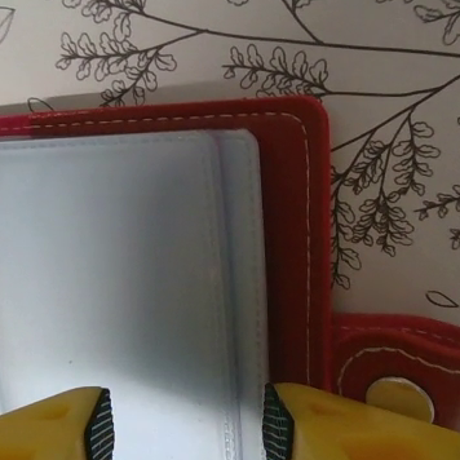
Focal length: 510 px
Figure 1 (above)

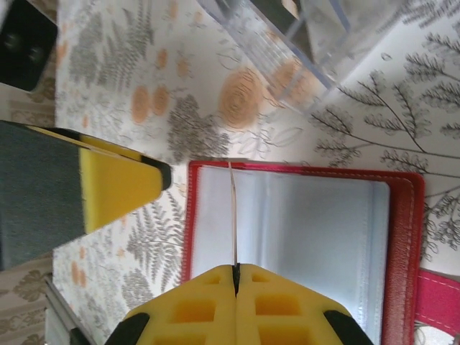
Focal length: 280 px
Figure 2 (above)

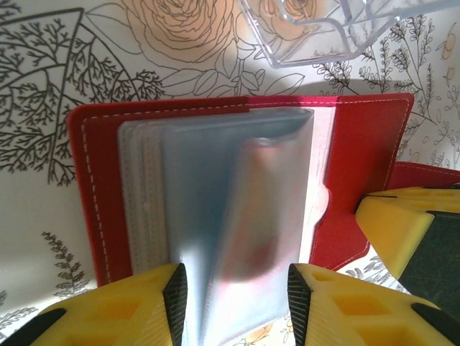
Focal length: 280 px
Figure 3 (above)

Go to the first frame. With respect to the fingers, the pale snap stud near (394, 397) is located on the right.
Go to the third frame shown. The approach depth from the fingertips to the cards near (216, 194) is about 0.9 centimetres.
